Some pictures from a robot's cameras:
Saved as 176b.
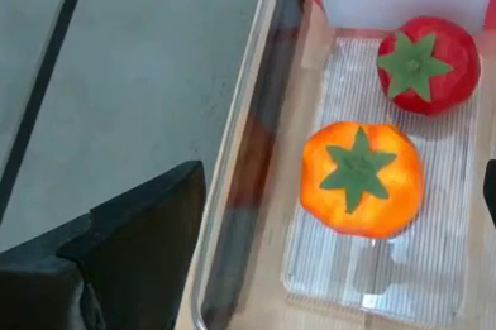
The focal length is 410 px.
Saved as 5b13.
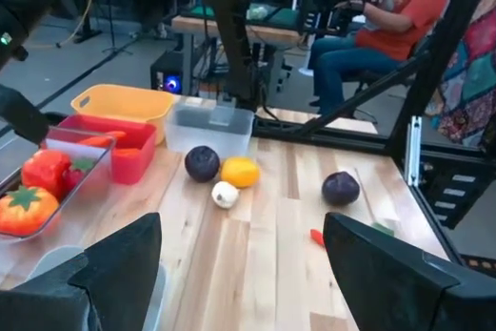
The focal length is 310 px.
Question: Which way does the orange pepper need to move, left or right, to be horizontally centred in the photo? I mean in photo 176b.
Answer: left

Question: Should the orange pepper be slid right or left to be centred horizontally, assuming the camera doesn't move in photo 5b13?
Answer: right

